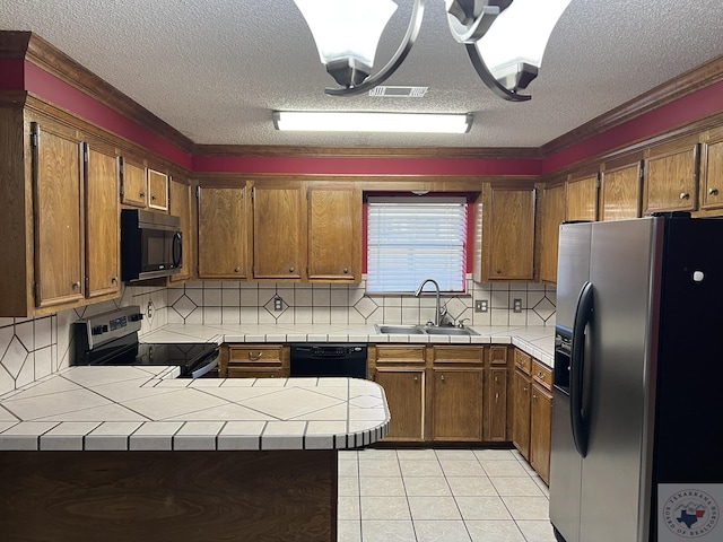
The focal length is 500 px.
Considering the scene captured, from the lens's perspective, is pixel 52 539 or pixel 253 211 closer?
pixel 52 539

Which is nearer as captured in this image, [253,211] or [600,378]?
[600,378]

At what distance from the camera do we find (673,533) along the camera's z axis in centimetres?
182

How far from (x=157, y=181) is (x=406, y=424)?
2.47m

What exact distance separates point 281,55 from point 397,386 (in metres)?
2.50

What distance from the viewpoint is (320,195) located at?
400 cm

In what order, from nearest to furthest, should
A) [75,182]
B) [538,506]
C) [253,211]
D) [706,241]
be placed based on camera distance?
[706,241] → [75,182] → [538,506] → [253,211]

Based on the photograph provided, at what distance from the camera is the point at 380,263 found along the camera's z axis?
176 inches

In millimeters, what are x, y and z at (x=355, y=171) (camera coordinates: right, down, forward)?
(-50, -809, 4047)

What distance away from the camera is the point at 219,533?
6.11ft

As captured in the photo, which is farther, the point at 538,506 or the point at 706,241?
the point at 538,506

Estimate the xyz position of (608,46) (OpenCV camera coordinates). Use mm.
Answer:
(982, -892, 1989)

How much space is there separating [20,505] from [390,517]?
5.97 feet

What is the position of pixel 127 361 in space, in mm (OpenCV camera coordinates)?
(-1422, 552, 3035)

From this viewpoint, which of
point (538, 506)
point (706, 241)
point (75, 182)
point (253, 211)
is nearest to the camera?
point (706, 241)

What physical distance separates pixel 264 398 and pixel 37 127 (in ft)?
4.69

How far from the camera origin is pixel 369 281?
4.44 metres

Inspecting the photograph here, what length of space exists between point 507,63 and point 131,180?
7.81 ft

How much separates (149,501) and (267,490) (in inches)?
17.1

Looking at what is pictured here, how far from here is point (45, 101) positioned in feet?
6.69

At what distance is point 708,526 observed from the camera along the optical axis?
1.82 metres

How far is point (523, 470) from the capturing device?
3471mm

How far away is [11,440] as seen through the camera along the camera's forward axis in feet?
5.60
